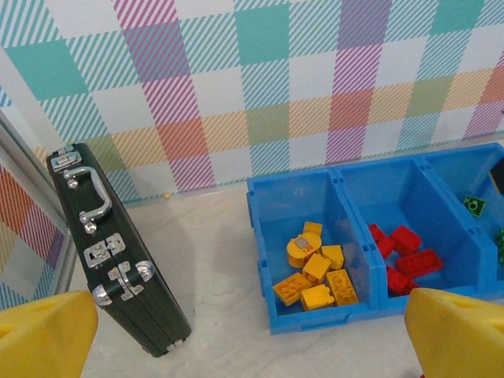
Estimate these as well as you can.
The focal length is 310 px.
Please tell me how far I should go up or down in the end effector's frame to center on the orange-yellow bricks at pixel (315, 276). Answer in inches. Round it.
10 inches down

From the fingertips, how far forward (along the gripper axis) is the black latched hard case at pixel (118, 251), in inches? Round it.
8 inches

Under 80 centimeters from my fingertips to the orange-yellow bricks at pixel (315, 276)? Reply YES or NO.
YES

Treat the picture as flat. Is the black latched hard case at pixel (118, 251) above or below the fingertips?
above

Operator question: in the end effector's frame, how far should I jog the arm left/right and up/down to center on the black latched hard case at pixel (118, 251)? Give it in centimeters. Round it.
14 centimeters left, 13 centimeters down

